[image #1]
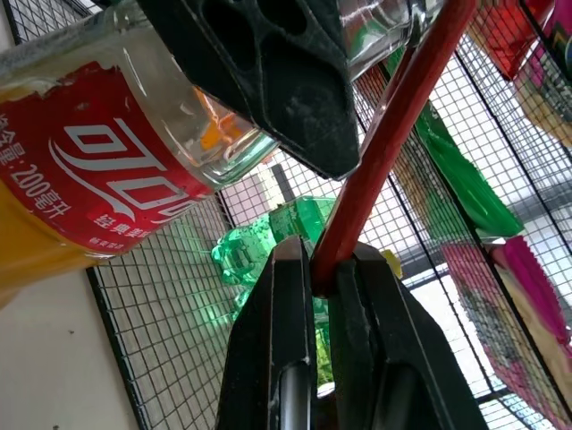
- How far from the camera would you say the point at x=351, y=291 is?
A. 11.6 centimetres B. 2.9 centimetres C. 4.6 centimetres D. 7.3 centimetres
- D. 7.3 centimetres
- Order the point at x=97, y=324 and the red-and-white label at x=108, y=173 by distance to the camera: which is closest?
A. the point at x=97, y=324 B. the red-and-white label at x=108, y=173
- B. the red-and-white label at x=108, y=173
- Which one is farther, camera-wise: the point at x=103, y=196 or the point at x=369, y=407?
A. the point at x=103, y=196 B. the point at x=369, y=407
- A. the point at x=103, y=196
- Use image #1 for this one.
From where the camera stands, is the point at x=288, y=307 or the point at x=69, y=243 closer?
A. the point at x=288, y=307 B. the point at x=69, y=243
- A. the point at x=288, y=307
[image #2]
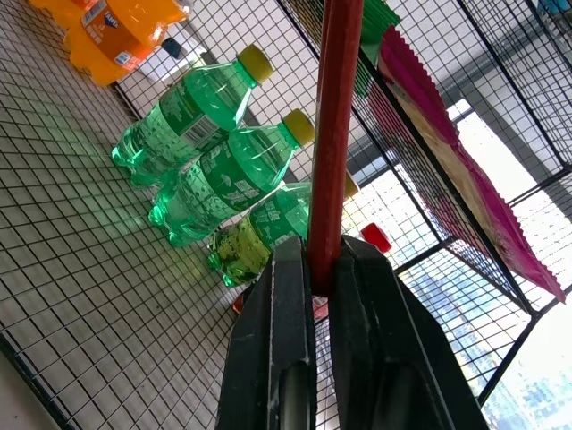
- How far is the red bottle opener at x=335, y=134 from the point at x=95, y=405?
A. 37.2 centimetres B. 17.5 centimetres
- B. 17.5 centimetres
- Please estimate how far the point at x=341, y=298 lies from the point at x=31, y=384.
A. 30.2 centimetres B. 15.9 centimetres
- B. 15.9 centimetres
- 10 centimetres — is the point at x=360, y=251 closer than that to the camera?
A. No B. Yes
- B. Yes
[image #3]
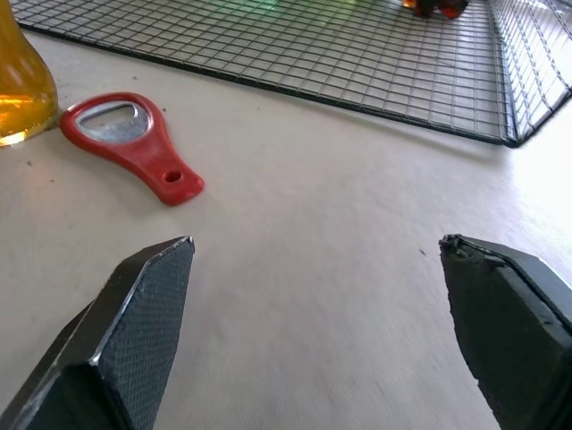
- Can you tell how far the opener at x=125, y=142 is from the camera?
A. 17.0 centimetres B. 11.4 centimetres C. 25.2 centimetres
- A. 17.0 centimetres
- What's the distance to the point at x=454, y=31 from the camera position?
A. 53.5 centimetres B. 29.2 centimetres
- B. 29.2 centimetres
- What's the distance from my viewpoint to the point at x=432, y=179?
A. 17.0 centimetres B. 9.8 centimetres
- A. 17.0 centimetres
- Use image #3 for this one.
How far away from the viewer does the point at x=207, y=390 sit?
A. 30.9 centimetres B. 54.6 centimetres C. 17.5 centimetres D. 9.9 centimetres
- D. 9.9 centimetres
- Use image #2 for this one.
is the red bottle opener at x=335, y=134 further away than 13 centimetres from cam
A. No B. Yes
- A. No
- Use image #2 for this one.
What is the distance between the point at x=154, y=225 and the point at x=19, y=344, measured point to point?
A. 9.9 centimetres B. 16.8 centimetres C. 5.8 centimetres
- B. 16.8 centimetres
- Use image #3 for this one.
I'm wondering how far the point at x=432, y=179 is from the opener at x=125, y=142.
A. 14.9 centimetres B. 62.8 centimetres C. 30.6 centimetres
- A. 14.9 centimetres
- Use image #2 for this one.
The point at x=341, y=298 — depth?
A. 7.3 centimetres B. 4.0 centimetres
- A. 7.3 centimetres
